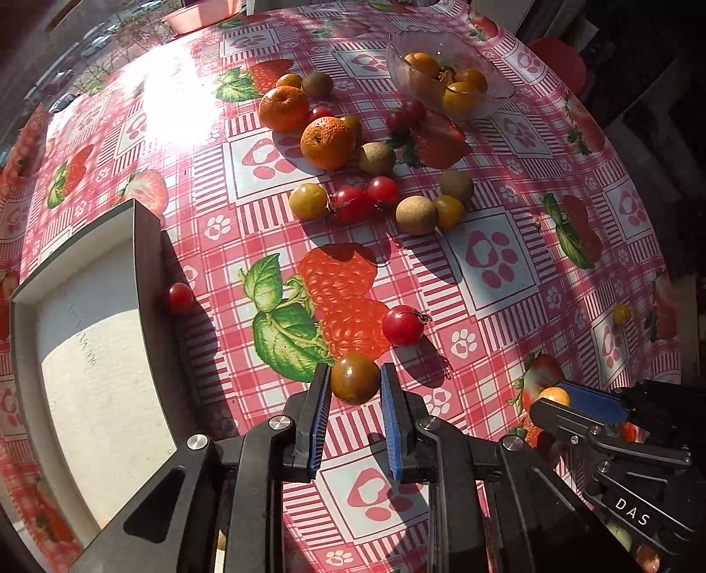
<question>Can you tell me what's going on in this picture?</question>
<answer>A gripper is at a brownish tomato on a sunlit table with a red patterned tablecloth, with other small fruits, a box and a glass bowl around it.</answer>
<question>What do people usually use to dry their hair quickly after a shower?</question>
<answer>A hair dryer</answer>
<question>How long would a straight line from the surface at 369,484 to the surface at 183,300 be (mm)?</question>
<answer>Roughly 152 mm.</answer>
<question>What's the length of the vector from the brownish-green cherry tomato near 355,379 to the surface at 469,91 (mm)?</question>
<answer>I'd say 243 mm.</answer>
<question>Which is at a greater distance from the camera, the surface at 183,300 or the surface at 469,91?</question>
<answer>Looks like the surface at 469,91.</answer>
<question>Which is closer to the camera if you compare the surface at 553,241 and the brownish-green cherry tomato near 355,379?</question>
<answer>The brownish-green cherry tomato near 355,379 is nearer.</answer>
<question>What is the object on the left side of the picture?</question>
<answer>A shallow open box</answer>
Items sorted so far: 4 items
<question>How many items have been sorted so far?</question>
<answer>4 items have been sorted so far.</answer>
